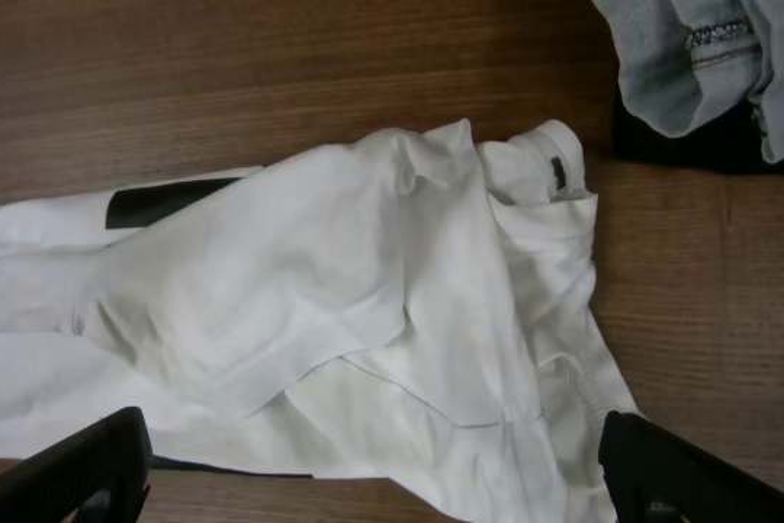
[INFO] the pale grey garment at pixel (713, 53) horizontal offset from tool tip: right: 10.4 centimetres
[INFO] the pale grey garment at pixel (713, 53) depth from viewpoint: 14.8 centimetres
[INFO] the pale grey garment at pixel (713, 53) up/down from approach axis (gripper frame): up: 6.9 centimetres
